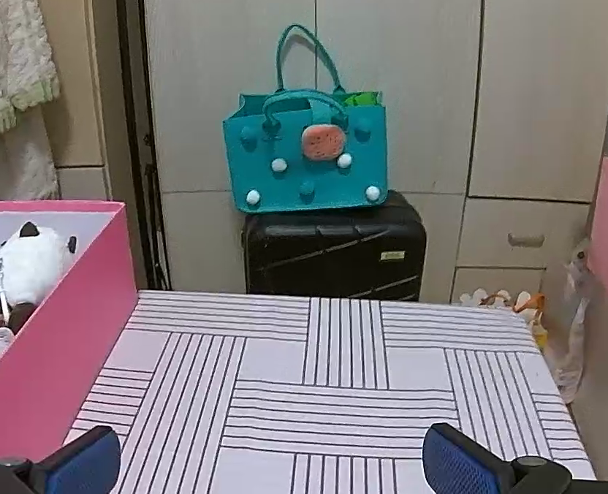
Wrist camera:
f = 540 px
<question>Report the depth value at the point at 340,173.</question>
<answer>Approximately 101.8 cm.</answer>
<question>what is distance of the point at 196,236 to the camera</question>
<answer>Looks like 125.7 cm.</answer>
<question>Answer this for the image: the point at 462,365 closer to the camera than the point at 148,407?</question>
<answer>Nope.</answer>
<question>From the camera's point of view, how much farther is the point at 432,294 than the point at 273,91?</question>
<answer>By about 23.4 cm.</answer>
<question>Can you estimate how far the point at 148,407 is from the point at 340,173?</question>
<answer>About 69.9 cm apart.</answer>
